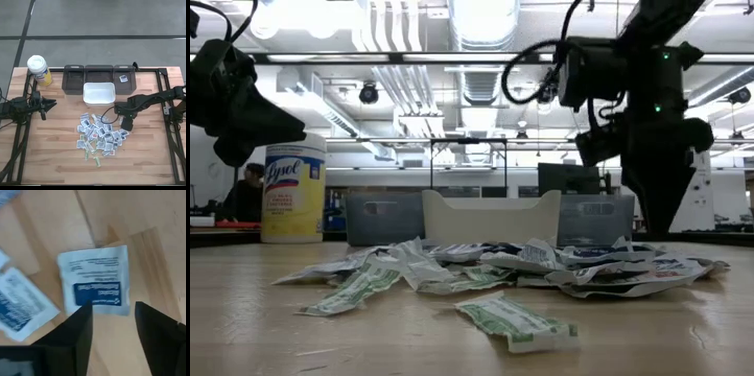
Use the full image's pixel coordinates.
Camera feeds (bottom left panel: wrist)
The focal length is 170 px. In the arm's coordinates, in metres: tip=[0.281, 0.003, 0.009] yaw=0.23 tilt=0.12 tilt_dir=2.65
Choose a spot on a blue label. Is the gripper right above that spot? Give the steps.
Blue label: at (96, 286)
Going straight down, the gripper lands at: (118, 300)
Offset right in the picture ≈ -0.016 m
Offset up in the picture ≈ 0.010 m
Picture right, in the arm's axes = (cos(yaw), sin(yaw)) = (cos(0.23), sin(0.23)) = (0.974, 0.228)
Picture up, in the arm's axes = (-sin(yaw), cos(yaw)) = (-0.228, 0.974)
Move = offset right × picture right + offset up × picture up = -0.016 × (0.974, 0.228) + 0.010 × (-0.228, 0.974) = (-0.018, 0.006) m
New position = tip + move = (0.281, 0.003) + (-0.018, 0.006) = (0.263, 0.009) m
Distance to move = √((-0.018)² + 0.006²) = 0.019 m
Lined up (within 0.02 m)? 0.019 < 0.02, so yes
